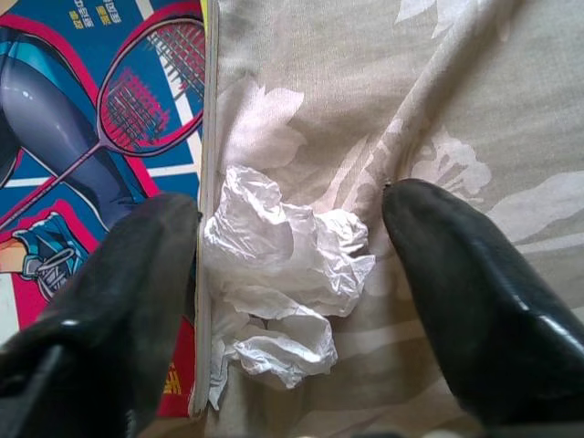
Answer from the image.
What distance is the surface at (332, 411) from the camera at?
10.4 centimetres.
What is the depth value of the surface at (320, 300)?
9.8 centimetres.
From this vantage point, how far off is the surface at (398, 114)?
10.9 centimetres.
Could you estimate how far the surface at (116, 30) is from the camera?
11.7 centimetres.
